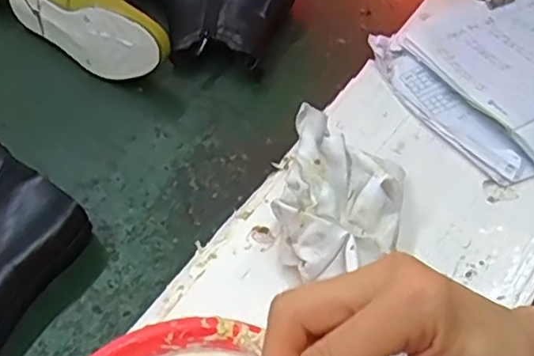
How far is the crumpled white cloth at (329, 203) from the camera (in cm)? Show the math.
Edges: (305, 102), (305, 282)
Real span: about 14.1 cm
Apparent span = 282 - 102 = 180 px
Focal length: about 620 px
Distance from the camera = focal length * real span / apparent span = 620 * 14.1 / 180 = 48.6 cm
